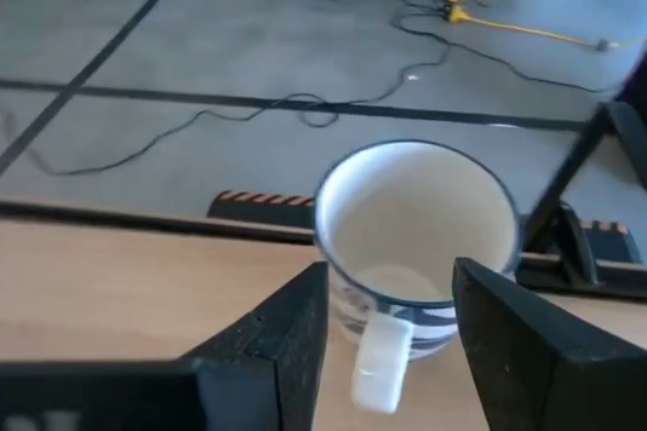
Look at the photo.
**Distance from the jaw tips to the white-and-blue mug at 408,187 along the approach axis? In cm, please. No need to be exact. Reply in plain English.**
Projected onto the approach axis, the distance from the fingertips to the white-and-blue mug at 408,187 comes to 9 cm.

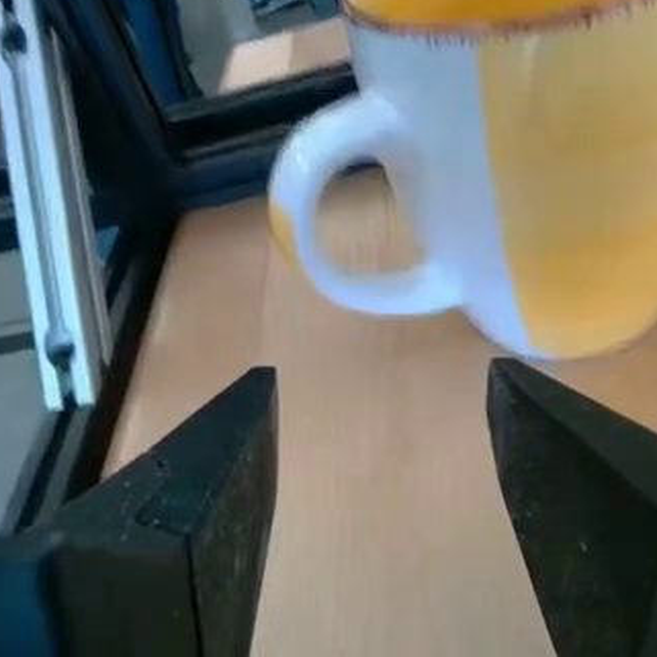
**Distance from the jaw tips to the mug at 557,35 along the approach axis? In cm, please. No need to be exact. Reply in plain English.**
Projected onto the approach axis, the distance from the fingertips to the mug at 557,35 comes to 3 cm.

